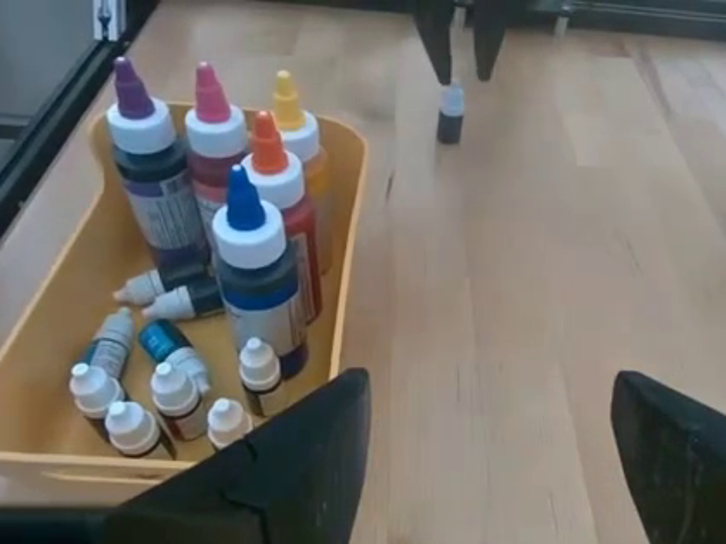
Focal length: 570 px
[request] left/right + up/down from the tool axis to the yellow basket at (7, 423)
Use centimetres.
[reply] 18 cm left, 6 cm down
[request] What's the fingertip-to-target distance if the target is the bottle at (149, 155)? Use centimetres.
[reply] 23 cm
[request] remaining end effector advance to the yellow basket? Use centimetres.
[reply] 9 cm
